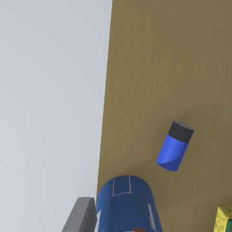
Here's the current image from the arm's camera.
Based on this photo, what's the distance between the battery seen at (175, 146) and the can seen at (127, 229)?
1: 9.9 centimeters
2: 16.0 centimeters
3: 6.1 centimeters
1

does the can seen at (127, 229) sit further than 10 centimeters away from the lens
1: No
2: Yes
2

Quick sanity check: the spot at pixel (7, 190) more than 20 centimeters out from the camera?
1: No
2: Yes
2

